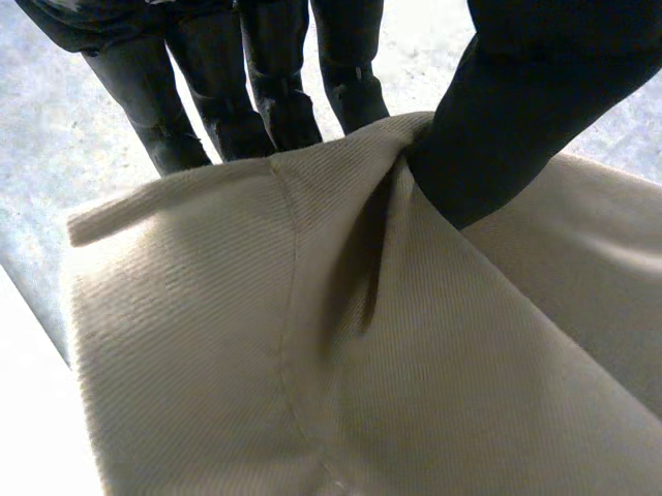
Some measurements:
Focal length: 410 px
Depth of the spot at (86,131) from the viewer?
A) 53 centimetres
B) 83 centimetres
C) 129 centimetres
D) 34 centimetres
B
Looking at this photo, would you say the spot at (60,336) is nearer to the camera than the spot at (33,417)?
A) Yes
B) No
B
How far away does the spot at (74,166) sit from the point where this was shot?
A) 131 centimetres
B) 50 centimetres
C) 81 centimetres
C
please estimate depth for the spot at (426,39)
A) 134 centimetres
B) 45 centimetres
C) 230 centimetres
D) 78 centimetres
D
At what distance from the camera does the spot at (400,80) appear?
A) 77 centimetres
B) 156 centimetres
A
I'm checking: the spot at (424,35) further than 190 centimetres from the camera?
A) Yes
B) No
B
